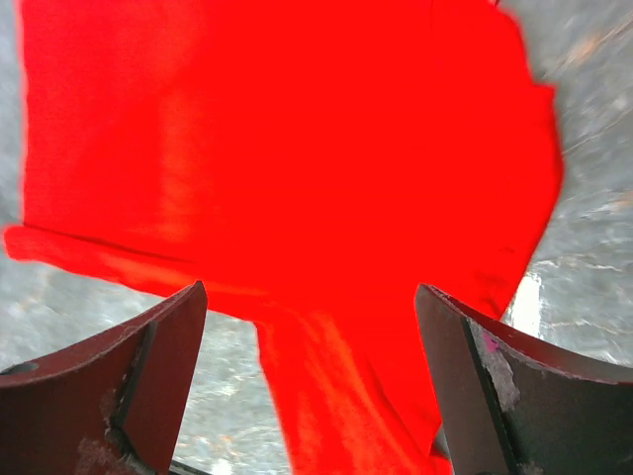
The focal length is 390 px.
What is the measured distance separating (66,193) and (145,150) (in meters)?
0.137

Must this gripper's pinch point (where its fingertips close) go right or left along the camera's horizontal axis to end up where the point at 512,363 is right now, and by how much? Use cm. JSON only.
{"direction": "right", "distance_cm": 4.2}

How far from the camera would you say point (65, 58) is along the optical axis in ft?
1.512

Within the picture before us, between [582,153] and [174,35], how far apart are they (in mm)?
376

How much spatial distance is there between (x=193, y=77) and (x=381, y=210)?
0.759 feet

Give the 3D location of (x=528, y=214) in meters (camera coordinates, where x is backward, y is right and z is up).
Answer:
(-0.260, 0.145, 0.016)

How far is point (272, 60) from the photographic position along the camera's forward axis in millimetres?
337

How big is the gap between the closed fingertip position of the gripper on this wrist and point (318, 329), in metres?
0.183

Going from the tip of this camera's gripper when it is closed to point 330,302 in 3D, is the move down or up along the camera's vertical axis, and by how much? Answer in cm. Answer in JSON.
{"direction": "down", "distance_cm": 3.1}

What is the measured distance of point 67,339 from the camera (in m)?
0.461

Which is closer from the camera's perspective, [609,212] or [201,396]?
[609,212]

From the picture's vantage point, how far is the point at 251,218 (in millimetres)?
347

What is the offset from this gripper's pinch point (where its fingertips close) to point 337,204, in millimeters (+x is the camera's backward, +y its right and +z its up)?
(-163, 21, 48)

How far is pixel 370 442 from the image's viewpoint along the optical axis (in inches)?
11.98

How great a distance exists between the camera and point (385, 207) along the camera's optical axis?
296 mm

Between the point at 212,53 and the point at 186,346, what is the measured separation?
12.77 inches

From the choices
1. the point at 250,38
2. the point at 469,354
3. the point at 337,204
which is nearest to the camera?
the point at 469,354

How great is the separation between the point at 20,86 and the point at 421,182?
21.07 inches

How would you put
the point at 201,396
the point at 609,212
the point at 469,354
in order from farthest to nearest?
the point at 201,396 → the point at 609,212 → the point at 469,354

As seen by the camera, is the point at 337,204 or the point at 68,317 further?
the point at 68,317

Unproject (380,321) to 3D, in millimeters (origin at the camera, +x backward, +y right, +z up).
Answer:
(-301, 51, -64)

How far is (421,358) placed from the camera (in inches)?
11.35

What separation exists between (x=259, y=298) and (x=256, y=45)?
0.226m

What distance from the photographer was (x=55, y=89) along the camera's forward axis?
1.536 ft

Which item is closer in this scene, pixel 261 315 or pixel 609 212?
pixel 609 212

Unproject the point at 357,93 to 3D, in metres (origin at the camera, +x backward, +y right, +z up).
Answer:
(-0.303, 0.034, 0.114)

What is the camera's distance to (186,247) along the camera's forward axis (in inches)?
14.91
